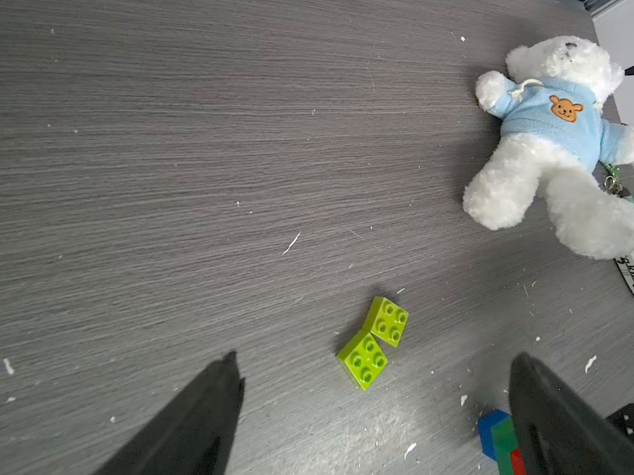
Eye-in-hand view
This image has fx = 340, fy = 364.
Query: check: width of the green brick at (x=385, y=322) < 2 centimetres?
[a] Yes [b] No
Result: b
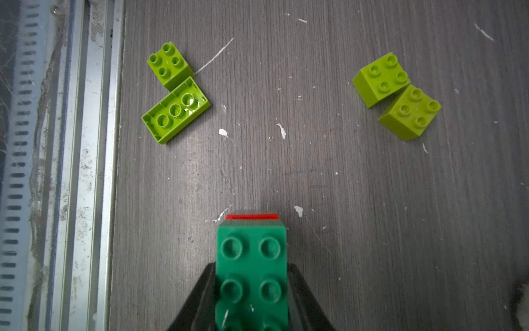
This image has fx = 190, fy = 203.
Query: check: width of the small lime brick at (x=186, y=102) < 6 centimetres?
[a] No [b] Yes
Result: b
